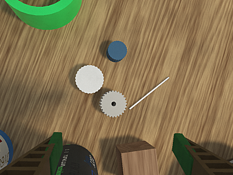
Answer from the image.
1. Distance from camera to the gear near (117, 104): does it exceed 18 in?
No
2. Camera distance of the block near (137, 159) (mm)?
230 mm
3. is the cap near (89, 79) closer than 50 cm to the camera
Yes
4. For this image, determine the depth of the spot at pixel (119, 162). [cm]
25.0 cm
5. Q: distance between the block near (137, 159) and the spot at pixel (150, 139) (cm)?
5.3 cm
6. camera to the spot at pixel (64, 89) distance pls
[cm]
26.0 cm
